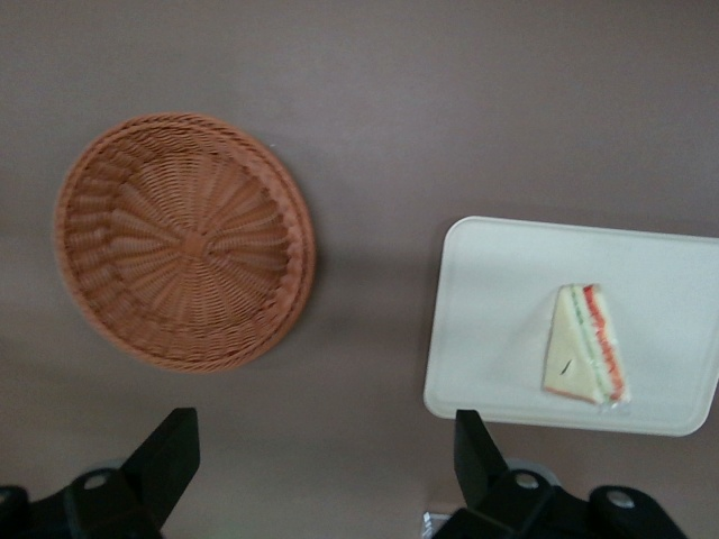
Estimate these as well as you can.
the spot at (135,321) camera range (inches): 20.9
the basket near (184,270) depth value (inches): 20.9
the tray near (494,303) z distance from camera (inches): 21.6
